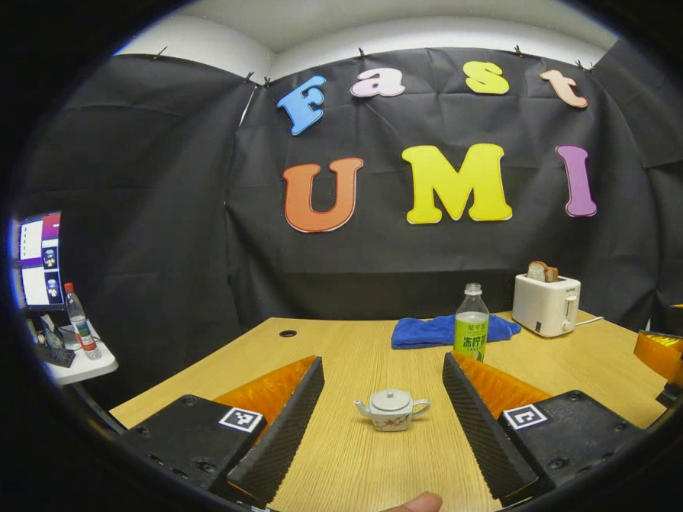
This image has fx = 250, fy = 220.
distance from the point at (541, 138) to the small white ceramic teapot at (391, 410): 98 cm.
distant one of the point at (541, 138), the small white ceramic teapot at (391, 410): The point at (541, 138).
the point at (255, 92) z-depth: 95 cm.
